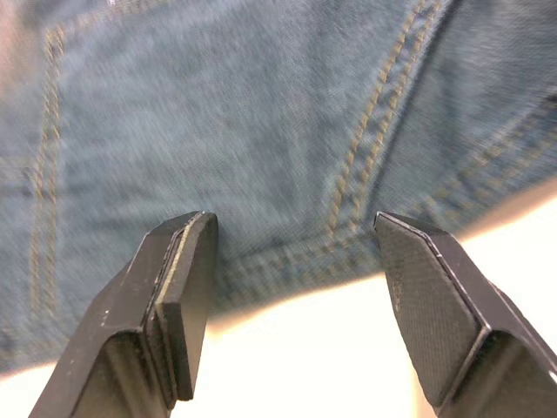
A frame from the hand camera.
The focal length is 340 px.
Q1. Does the spot at pixel <137, 15> appear closer to the camera than the shorts seen at <261, 131> in this picture? (Y/N)
A1. N

Q2. Estimate depth: the spot at pixel <211, 65>.
A2. 0.120 m

Q3. Is the distance from the camera to the spot at pixel <253, 71> smaller than the distance from the camera to the spot at pixel <383, 241>? (Y/N)
A3. N

